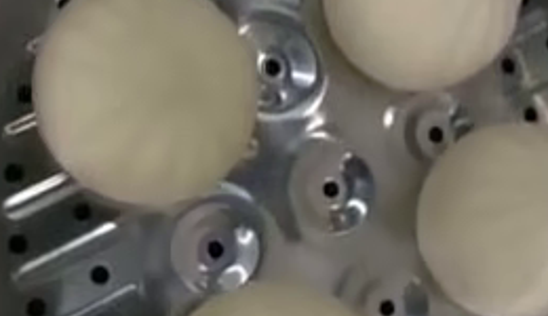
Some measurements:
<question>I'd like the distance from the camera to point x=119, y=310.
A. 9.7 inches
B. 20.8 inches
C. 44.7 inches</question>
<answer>A</answer>
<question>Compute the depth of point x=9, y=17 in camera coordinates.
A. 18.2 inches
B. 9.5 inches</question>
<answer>B</answer>
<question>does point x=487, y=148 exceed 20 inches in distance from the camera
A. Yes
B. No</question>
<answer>B</answer>
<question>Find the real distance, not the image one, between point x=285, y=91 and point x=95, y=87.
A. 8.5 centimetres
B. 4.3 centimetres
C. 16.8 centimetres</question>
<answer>A</answer>
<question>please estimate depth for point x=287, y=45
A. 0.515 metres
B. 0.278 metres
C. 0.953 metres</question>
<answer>B</answer>
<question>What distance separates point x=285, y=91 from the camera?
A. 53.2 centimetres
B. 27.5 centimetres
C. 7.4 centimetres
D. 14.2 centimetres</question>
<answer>B</answer>
